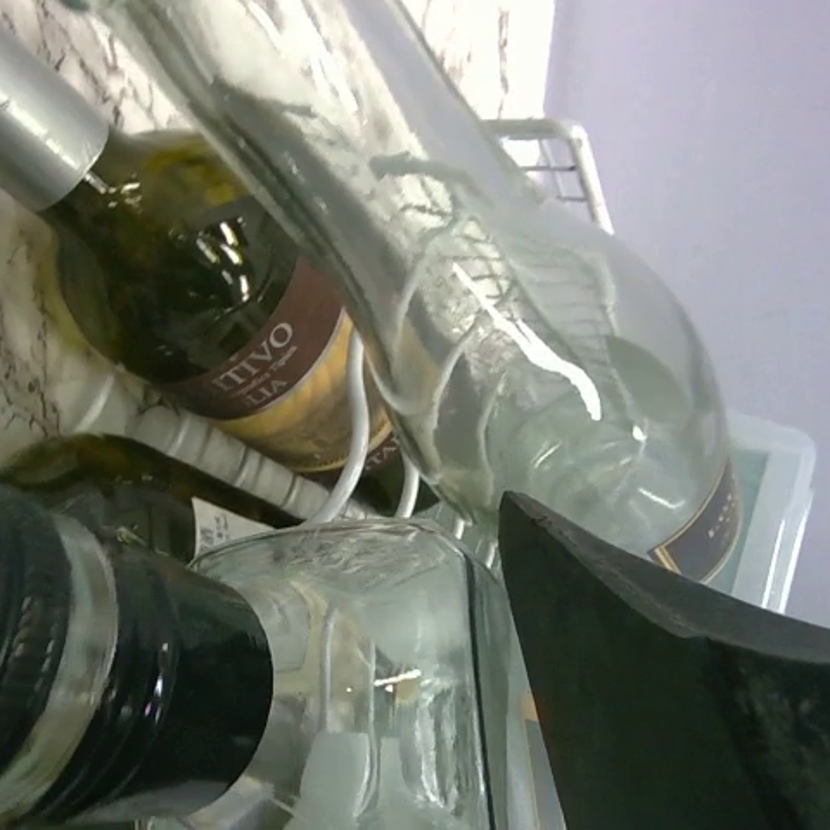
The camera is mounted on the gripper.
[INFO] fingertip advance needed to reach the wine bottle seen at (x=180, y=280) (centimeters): 6.3
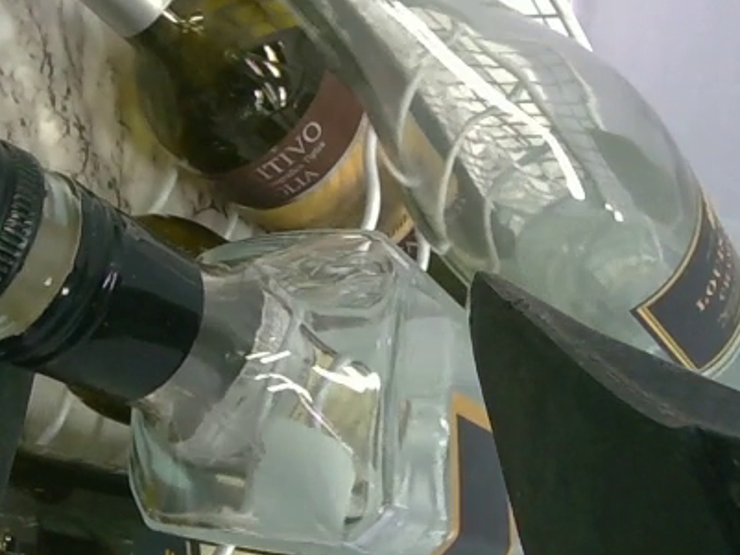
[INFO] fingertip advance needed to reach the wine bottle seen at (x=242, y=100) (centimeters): 10.3
